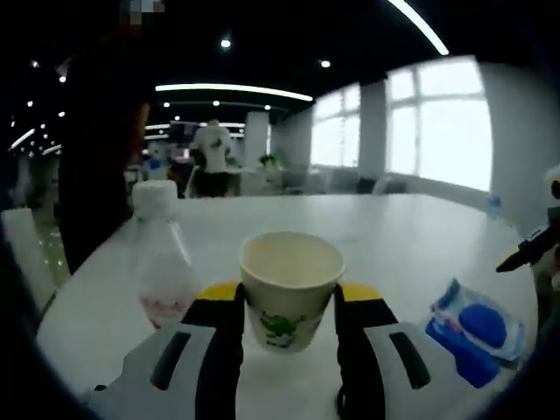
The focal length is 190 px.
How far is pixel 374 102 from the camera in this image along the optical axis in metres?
2.622

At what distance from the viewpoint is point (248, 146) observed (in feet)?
17.619

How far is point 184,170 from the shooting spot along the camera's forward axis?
212.1 cm

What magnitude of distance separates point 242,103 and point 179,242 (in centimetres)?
546.1

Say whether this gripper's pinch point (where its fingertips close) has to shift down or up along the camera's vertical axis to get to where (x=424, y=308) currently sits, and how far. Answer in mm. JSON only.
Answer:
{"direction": "down", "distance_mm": 107}

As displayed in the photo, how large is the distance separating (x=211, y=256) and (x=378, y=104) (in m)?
3.326

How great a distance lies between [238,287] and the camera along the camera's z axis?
3.95 inches

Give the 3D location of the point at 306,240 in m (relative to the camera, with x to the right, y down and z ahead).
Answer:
(0.014, 0.026, 0.135)

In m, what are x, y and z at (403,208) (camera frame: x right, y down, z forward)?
(0.648, 0.018, 0.891)

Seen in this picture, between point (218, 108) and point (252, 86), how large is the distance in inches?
88.06

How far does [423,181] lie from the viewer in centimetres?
202.4

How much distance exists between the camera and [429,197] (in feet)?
4.932

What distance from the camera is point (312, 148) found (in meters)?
4.602

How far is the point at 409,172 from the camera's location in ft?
7.402

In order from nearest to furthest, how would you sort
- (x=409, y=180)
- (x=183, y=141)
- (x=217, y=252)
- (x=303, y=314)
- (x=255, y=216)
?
(x=303, y=314)
(x=217, y=252)
(x=255, y=216)
(x=409, y=180)
(x=183, y=141)

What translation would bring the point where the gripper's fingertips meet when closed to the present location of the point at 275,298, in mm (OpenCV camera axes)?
(-4, -4, -40)

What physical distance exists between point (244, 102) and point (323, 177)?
11.238 ft

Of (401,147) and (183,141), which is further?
(183,141)

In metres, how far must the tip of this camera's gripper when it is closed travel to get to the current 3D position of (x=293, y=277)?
0.007

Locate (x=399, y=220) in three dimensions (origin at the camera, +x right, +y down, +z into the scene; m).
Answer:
(0.452, 0.063, 0.652)

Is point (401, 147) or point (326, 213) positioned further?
point (401, 147)

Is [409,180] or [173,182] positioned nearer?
[173,182]

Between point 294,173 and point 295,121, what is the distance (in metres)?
3.048

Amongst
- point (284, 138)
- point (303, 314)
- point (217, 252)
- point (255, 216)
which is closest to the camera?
point (303, 314)

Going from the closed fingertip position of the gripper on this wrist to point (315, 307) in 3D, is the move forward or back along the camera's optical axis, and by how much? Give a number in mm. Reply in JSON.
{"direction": "back", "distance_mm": 34}

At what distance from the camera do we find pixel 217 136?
2274 mm

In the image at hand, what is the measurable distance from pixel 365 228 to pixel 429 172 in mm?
2215
